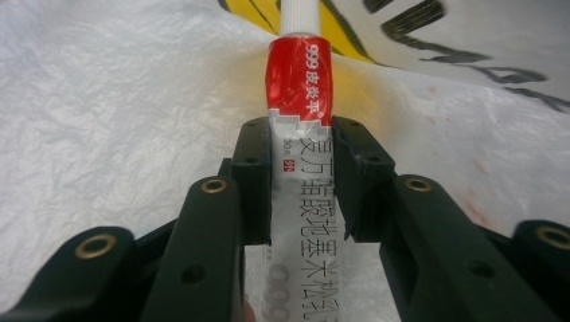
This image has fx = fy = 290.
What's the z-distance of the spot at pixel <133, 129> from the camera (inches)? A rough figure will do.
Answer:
around 6in
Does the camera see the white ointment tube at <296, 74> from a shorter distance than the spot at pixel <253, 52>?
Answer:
yes
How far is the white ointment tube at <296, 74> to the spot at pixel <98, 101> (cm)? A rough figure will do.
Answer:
around 11cm
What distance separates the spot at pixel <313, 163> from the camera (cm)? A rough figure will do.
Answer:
around 10cm
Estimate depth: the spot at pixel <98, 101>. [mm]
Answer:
around 148mm
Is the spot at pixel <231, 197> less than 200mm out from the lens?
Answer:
yes
